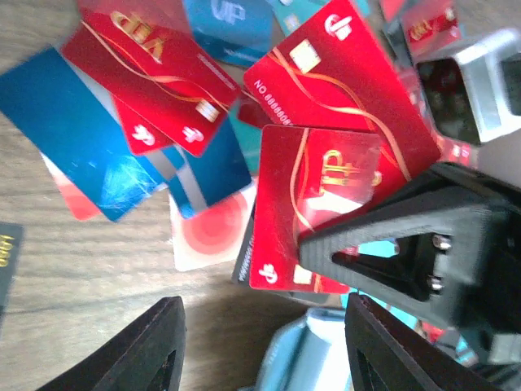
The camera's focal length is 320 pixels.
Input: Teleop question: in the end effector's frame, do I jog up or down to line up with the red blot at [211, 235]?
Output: It's down.
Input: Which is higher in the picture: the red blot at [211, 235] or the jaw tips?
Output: The red blot at [211, 235] is higher in the picture.
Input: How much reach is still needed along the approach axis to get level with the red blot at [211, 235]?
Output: Estimated 11 cm.
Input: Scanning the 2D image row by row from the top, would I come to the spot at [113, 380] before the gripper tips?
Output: No.
